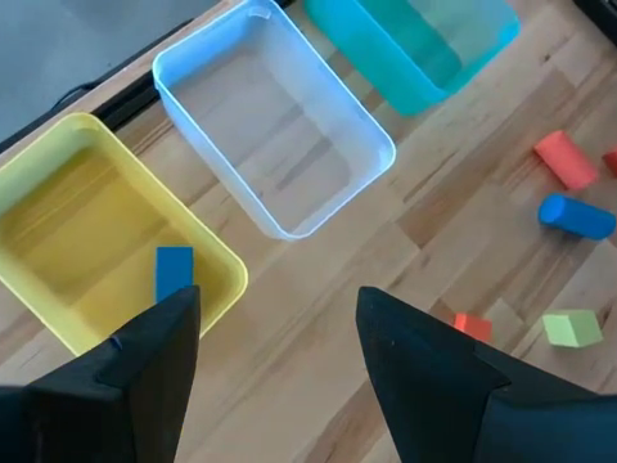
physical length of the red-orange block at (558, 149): 6.3 cm
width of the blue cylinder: 3.1 cm
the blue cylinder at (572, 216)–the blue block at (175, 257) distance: 38.9 cm
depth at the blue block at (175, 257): 33.3 cm
